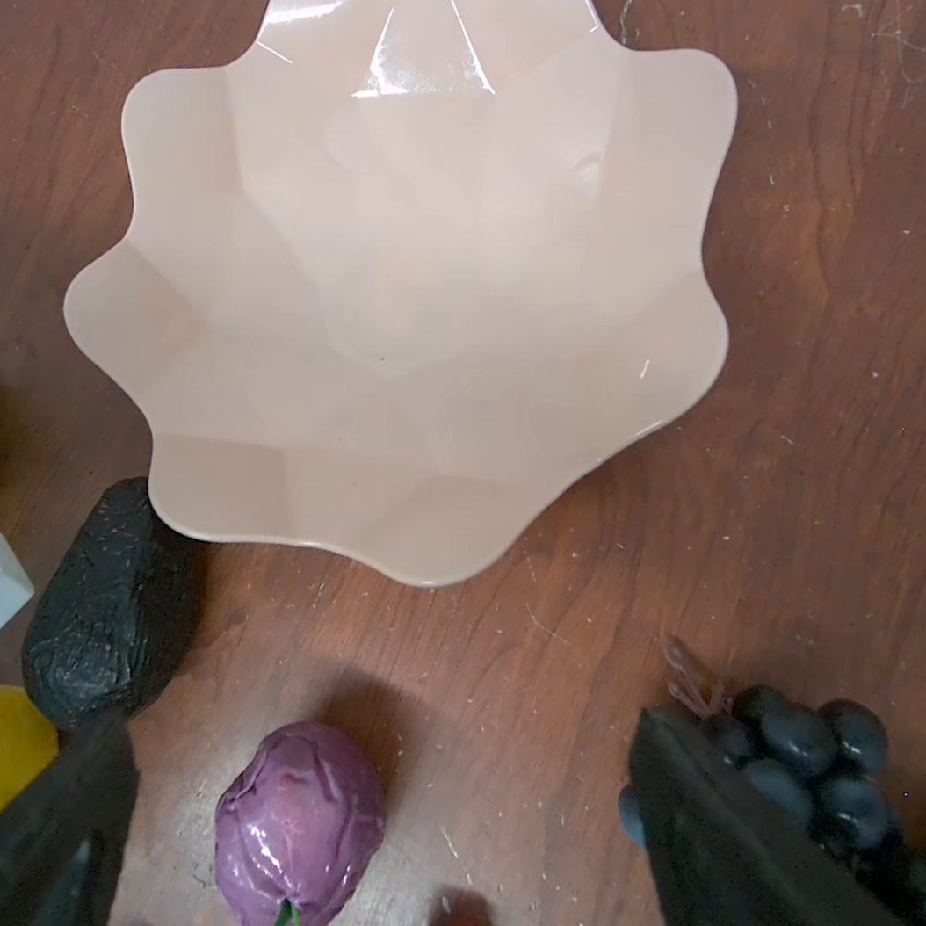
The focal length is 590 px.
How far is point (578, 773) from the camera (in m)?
0.215
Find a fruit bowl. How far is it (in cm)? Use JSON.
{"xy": [395, 310], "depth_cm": 27.4}
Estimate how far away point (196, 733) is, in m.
0.252
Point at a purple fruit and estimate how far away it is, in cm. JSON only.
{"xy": [302, 811], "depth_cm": 18.9}
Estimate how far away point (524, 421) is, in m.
0.224
